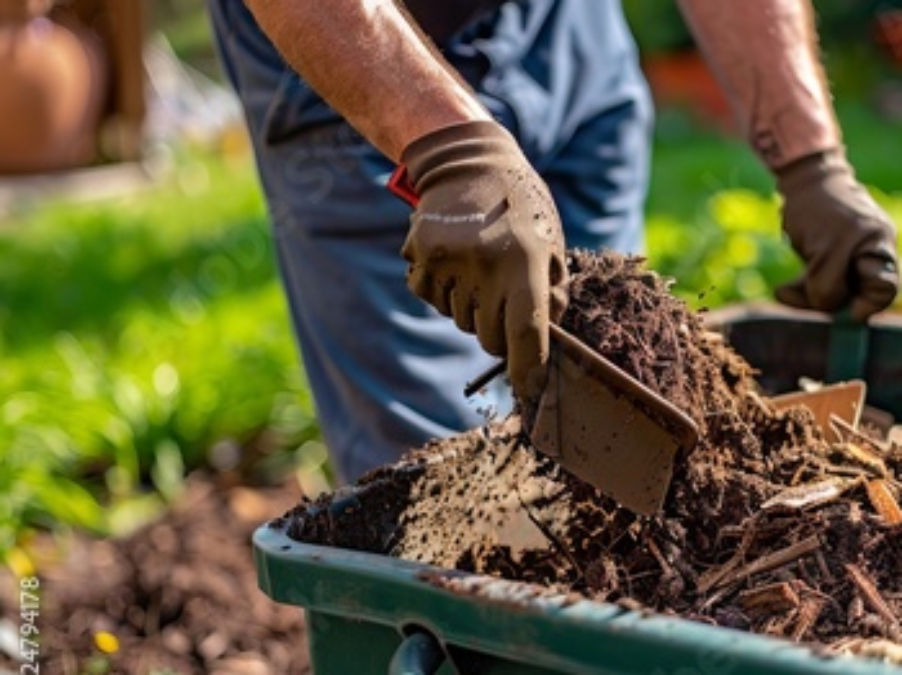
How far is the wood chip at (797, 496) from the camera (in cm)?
158.3
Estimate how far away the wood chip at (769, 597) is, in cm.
149.2
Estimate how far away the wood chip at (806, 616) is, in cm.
145.9
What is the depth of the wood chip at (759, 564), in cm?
153.2
